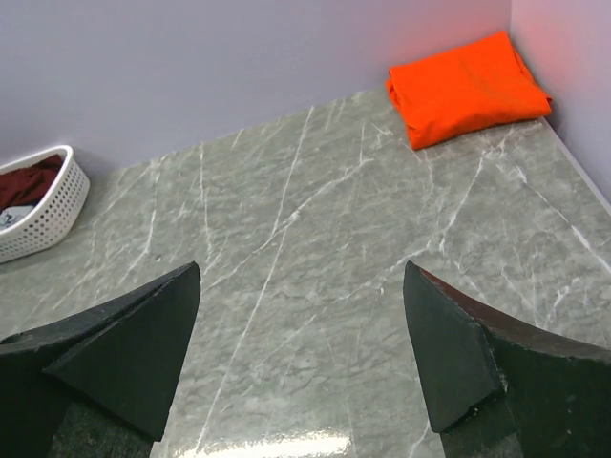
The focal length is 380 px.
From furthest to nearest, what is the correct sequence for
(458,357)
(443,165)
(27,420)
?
1. (443,165)
2. (458,357)
3. (27,420)

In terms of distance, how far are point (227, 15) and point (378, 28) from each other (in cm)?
24.9

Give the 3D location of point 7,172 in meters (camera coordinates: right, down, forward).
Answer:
(-0.669, -0.120, 0.810)

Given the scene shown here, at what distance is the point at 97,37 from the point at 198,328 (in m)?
0.512

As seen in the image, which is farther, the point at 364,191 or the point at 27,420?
the point at 364,191

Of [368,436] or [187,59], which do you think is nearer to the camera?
[368,436]

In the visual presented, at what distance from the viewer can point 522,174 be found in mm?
476

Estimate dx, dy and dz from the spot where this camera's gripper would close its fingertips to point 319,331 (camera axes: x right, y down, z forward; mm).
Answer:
(13, 102, 285)

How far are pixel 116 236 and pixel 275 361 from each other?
16.51 inches

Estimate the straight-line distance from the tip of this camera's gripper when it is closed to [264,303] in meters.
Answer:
0.347

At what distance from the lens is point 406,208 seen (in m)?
0.502

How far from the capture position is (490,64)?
591 mm

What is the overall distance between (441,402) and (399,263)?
1.169 ft

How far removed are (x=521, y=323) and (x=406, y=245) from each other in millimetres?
387

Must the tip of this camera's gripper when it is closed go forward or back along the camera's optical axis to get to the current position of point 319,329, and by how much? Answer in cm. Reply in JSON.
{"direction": "forward", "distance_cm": 28.6}

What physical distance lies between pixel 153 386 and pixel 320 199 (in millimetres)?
469

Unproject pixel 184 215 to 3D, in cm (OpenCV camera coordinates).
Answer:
(-22.1, -2.1, 64.6)

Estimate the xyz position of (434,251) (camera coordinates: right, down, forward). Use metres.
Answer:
(0.146, 0.029, 0.449)

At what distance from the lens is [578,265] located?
0.386 metres

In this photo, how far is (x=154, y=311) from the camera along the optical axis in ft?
0.353

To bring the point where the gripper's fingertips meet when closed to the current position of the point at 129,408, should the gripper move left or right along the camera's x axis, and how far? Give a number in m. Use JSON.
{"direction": "left", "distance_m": 0.041}

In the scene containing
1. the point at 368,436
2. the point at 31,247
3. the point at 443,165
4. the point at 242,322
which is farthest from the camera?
the point at 31,247

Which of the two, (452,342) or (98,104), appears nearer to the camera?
(452,342)

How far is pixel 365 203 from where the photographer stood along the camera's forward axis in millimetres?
530

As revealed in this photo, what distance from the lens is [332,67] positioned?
0.671 metres

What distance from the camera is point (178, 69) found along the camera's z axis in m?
0.663

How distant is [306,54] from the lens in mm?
653
